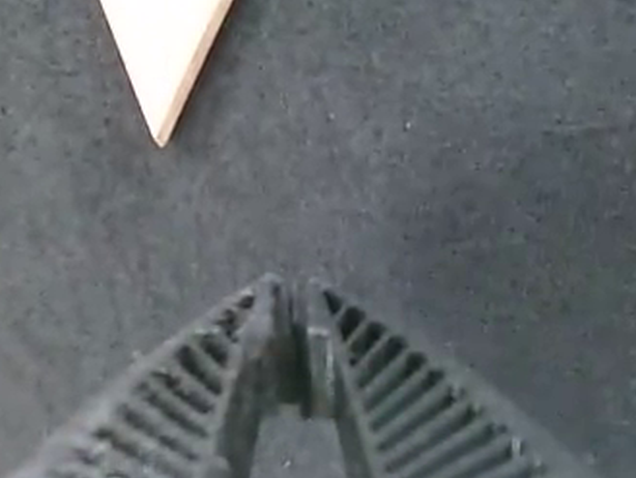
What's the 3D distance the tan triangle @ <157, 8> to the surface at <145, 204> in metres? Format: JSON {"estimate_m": 0.037}
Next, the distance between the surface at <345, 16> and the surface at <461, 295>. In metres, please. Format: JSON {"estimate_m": 0.058}
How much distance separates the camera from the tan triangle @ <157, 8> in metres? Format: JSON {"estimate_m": 0.164}
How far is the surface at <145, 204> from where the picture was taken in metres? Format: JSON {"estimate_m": 0.169}
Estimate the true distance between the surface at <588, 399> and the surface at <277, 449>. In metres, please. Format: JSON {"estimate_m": 0.057}
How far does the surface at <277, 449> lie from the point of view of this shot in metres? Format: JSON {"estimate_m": 0.162}
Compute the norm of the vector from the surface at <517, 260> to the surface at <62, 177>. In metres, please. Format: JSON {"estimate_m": 0.088}
